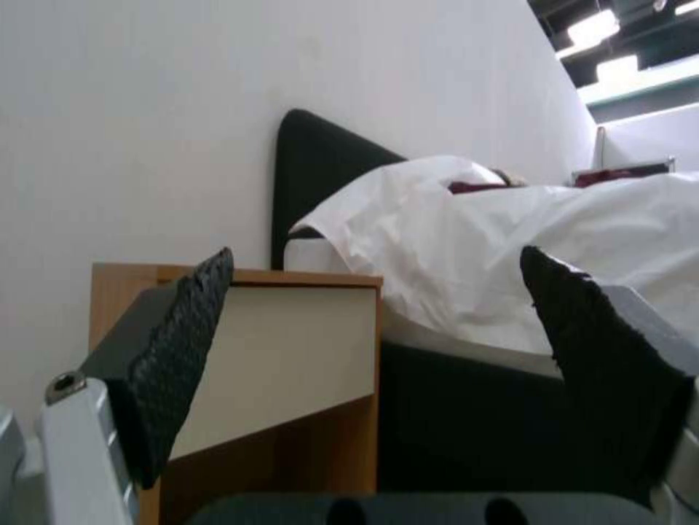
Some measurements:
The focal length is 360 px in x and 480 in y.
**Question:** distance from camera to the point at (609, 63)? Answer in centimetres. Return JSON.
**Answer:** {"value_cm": 456.0}

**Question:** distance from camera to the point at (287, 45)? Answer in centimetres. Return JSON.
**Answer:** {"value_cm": 105.9}

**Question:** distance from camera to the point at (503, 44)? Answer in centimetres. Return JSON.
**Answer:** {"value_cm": 208.4}

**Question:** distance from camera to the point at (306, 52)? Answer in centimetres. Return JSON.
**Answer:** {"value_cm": 110.7}

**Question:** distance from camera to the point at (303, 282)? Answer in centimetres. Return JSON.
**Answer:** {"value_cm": 49.0}

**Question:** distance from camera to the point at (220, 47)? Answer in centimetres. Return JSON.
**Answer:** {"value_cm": 91.7}

